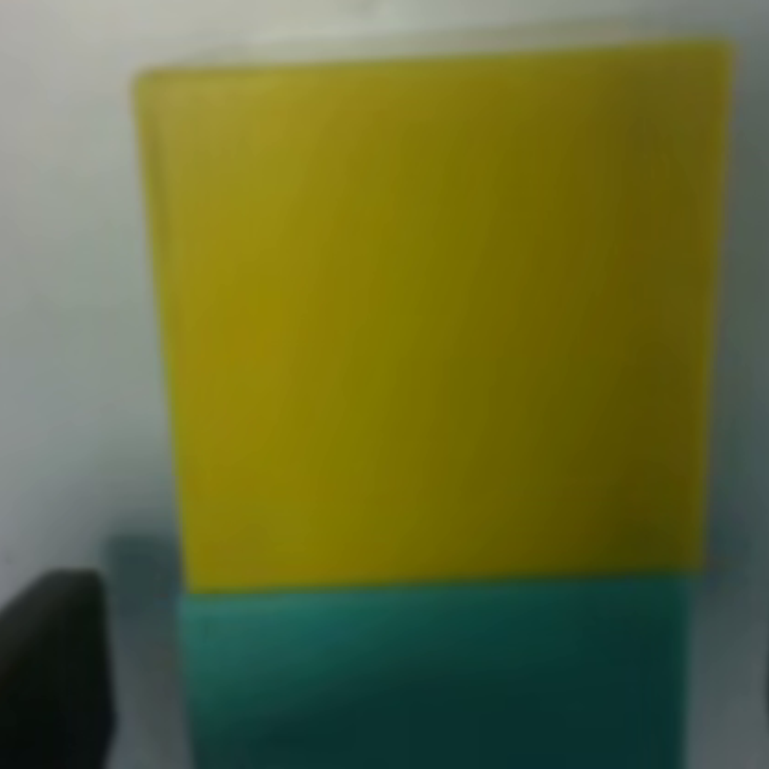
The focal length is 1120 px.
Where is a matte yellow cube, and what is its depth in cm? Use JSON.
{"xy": [436, 268], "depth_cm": 8.5}
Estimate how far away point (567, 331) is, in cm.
8.6
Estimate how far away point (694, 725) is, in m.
0.14
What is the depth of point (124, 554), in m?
0.13
